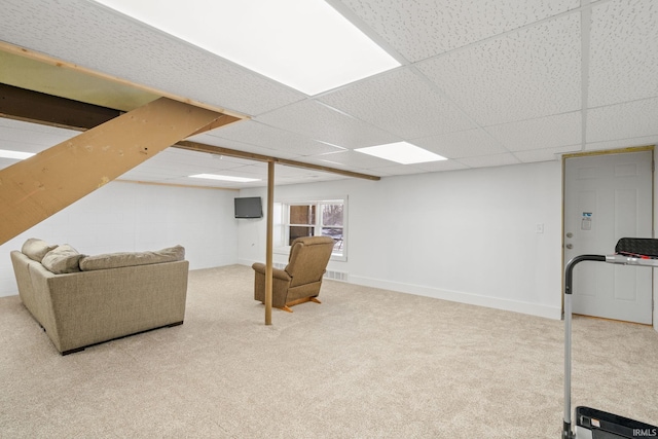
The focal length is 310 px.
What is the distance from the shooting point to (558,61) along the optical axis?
58.1 inches

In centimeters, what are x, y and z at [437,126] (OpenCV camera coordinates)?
(89, -76, 257)

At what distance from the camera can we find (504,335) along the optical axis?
339cm

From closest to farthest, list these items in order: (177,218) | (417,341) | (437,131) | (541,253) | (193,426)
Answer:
(193,426) < (437,131) < (417,341) < (541,253) < (177,218)

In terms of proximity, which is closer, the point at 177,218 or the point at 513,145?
the point at 513,145

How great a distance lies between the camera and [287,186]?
7.36 meters

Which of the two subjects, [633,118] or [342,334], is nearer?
[633,118]

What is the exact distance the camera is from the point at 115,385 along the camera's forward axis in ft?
7.68

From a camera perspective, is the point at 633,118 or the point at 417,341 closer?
the point at 633,118

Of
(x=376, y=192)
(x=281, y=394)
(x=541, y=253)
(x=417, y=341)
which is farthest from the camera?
(x=376, y=192)

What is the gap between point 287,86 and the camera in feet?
5.95

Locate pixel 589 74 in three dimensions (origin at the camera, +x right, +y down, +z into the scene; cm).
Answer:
(135, -75, 161)

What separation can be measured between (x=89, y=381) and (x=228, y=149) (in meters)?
2.45

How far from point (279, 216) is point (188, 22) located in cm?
652

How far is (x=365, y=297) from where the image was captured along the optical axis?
500 centimetres

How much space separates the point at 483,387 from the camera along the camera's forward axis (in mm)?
2348

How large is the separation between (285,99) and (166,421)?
2158 millimetres

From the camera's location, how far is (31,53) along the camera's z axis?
142 centimetres

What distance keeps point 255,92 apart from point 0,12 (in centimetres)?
107

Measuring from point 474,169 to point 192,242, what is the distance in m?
6.35

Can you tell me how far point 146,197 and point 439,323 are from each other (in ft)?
20.9

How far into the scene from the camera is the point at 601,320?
385 cm

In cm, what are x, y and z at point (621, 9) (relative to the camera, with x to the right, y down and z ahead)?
(104, -75, 111)
